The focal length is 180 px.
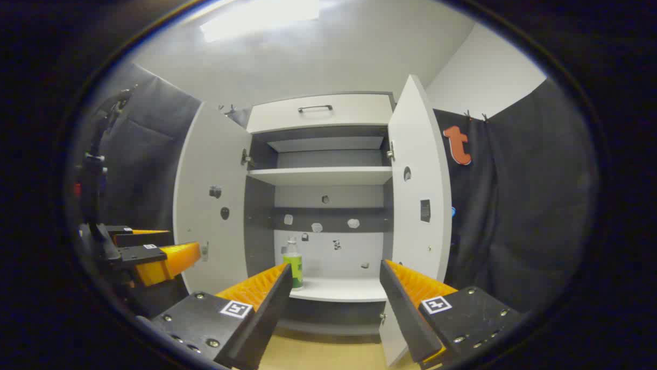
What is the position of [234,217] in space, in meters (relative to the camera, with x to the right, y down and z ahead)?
(-0.282, 0.106, 0.453)

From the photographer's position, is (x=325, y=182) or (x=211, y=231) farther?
(x=325, y=182)

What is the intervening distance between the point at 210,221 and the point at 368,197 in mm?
616

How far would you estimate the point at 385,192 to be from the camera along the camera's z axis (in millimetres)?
676

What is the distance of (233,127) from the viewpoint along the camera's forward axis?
1.421 ft

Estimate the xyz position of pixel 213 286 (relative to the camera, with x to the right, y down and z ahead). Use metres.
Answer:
(-0.302, 0.291, 0.299)

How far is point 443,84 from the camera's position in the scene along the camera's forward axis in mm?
1322

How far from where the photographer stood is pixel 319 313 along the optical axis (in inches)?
23.81

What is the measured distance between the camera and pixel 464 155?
0.809 meters

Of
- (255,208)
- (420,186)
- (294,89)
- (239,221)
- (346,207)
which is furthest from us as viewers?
(294,89)

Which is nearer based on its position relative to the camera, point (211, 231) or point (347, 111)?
point (211, 231)

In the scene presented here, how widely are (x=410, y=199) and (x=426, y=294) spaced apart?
294 millimetres

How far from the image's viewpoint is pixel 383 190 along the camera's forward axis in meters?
0.726

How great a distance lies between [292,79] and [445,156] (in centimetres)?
213.4

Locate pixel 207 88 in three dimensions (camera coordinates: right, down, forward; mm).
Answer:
(-1555, -1439, 1471)

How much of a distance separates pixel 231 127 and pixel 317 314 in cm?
92.8

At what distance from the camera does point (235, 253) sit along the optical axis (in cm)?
43.4

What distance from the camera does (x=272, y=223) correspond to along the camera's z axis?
0.748m

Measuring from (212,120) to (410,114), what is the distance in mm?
461

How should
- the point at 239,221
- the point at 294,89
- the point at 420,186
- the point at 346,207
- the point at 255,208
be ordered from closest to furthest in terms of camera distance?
the point at 420,186 → the point at 239,221 → the point at 255,208 → the point at 346,207 → the point at 294,89

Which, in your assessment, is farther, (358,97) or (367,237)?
(367,237)

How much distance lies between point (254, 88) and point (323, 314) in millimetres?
2578

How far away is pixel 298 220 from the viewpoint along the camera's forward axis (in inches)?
30.07
